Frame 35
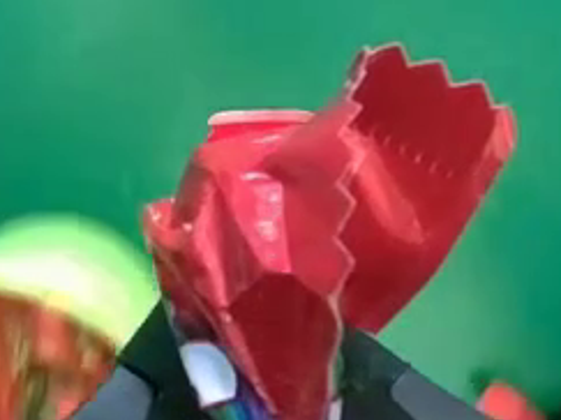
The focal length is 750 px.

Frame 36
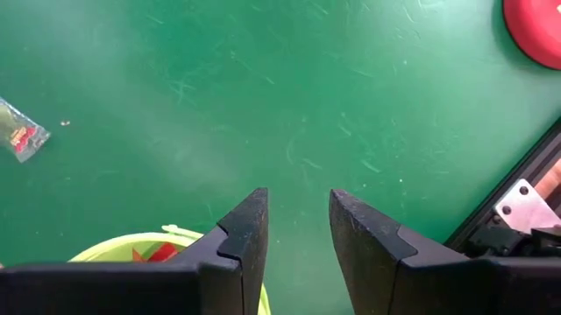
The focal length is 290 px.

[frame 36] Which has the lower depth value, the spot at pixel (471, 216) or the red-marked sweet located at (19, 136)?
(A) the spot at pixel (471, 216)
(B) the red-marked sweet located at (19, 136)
B
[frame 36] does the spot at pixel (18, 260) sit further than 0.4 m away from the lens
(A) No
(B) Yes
A
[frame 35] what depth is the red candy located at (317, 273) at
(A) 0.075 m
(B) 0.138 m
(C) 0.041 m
A
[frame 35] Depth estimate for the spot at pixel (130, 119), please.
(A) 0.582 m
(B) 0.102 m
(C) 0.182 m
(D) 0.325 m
D
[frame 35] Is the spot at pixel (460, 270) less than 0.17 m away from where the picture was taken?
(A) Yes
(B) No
B
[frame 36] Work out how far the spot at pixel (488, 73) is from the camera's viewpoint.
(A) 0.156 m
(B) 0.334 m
B
